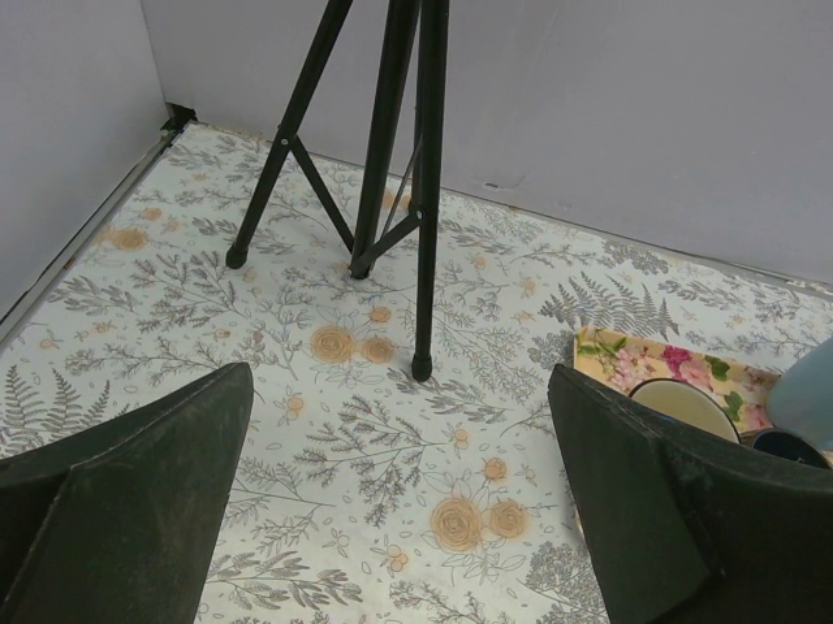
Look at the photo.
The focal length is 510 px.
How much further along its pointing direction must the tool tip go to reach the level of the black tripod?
20.1 cm or so.
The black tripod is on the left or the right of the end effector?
Hmm, right.
